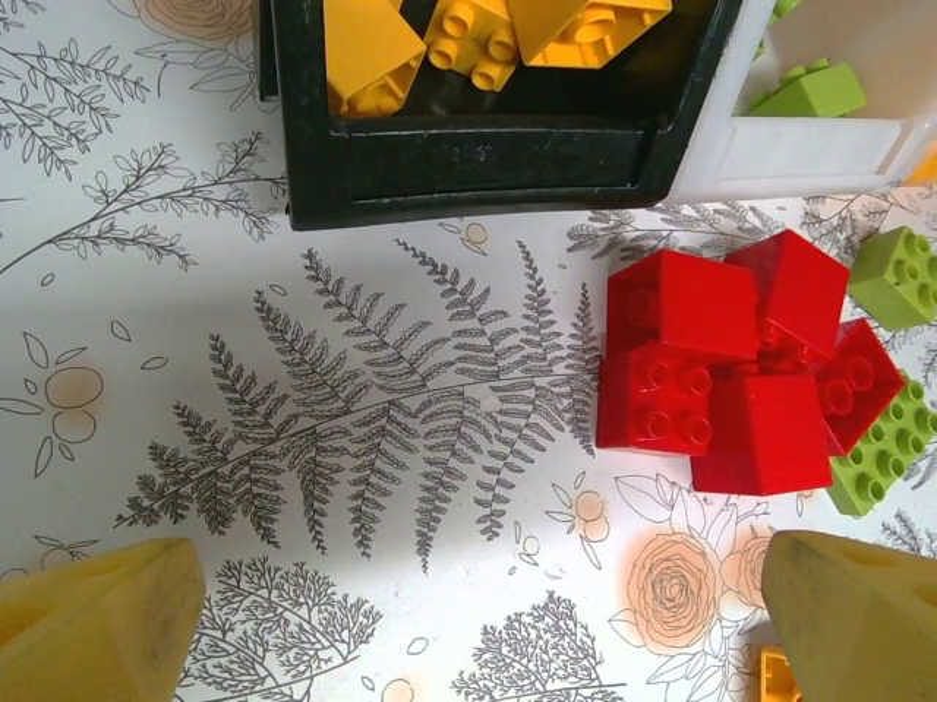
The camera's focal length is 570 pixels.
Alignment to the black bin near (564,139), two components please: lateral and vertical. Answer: Right: 24 millimetres, up: 55 millimetres.
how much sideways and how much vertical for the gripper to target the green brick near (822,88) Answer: Right: 133 millimetres, up: 68 millimetres.
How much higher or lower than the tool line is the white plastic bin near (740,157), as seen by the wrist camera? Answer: Up: 48 millimetres.
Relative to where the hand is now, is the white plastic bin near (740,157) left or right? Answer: Right.
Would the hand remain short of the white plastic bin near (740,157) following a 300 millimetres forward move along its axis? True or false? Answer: False.
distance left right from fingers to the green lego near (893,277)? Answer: Right: 174 millimetres.
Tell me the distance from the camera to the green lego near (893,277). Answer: 237 millimetres.
